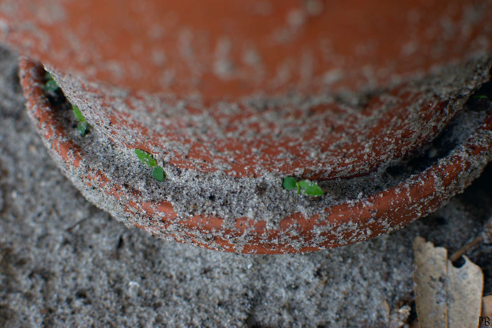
1. From where this photo was taken, how far away is the green sprout in sand at pixel (302, 186)? Answer in m. Number only.
0.186
2. What is the length of the green sprout in sand at pixel (302, 186) at its widest or tallest, whichever is longer? Answer in m. Number only.
0.013
3. Measure the width of the green sprout in sand at pixel (302, 186) from the image. Answer in m. Number only.
0.005
